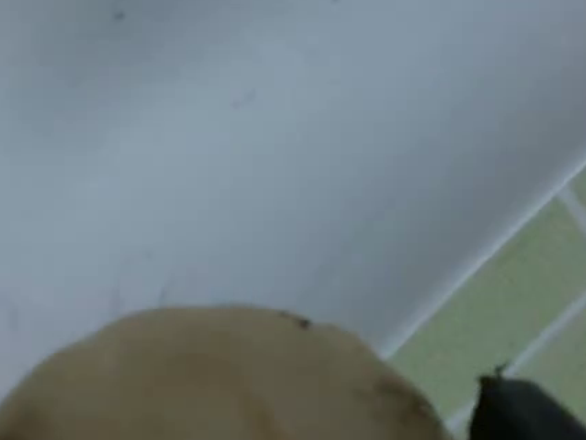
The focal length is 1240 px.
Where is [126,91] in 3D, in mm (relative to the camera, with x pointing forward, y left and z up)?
(169, 23, 18)

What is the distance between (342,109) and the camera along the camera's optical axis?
0.18m

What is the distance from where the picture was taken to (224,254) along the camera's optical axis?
0.19 metres

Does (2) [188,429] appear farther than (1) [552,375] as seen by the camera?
No

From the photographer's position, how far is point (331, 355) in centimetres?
11.8

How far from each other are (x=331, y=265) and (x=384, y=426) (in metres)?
0.08

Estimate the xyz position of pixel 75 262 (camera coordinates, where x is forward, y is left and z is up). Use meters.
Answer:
(0.176, 0.031, -0.006)

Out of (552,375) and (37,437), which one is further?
(552,375)

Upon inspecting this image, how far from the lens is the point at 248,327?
11.8cm

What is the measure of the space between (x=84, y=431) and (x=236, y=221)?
0.08 m

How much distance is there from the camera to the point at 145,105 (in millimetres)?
171

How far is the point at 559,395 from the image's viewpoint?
0.24 m

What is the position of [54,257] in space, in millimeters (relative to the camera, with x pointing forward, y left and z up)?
(175, 34, -5)

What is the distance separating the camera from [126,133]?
172 mm

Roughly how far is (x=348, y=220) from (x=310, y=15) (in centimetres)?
3.3

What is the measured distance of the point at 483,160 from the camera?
7.59 inches

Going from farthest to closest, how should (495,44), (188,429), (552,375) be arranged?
1. (552,375)
2. (495,44)
3. (188,429)

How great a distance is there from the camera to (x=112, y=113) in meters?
0.17

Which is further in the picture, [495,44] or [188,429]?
[495,44]

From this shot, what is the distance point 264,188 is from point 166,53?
27mm

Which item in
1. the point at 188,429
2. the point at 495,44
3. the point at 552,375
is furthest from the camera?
the point at 552,375

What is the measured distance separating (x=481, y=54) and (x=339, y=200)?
31 millimetres
